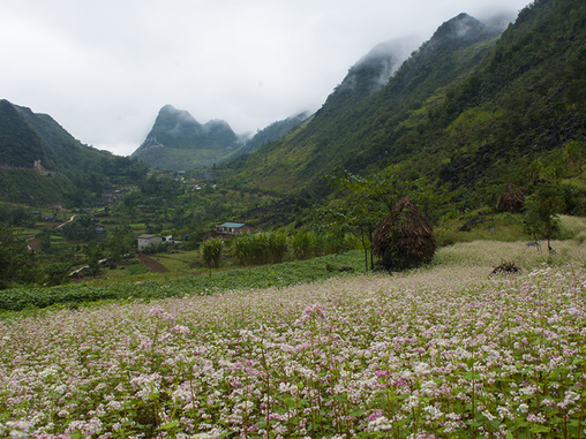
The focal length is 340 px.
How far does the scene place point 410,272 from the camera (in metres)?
14.2

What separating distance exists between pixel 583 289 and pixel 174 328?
6933 millimetres

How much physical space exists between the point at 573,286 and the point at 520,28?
9675 cm

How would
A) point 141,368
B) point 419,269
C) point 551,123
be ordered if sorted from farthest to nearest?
point 551,123 > point 419,269 > point 141,368

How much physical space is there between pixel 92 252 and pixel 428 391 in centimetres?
5652

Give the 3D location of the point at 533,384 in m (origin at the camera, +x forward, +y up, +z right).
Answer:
(3.21, -1.48, 2.16)

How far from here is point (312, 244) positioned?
27148 mm

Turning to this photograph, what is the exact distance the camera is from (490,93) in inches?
2582

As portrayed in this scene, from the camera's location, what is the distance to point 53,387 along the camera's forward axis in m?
3.86

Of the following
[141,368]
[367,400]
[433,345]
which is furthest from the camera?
[141,368]

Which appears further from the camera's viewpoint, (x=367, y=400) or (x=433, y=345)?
(x=433, y=345)

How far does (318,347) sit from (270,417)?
1.11 meters

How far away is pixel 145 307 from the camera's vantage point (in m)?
10.5

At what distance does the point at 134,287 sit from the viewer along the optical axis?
18213 mm

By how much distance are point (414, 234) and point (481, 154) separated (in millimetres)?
37155

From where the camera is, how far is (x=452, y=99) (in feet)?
242

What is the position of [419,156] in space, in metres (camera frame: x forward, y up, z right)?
(65.38, 12.11, 23.89)

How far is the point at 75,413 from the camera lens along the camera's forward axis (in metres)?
3.96

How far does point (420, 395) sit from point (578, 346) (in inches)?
85.3

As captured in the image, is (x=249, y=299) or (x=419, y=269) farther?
(x=419, y=269)

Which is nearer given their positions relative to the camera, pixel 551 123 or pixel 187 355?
pixel 187 355

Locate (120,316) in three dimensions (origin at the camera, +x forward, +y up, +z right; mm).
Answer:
(8587, -2407, -4310)

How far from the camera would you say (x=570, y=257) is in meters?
12.1
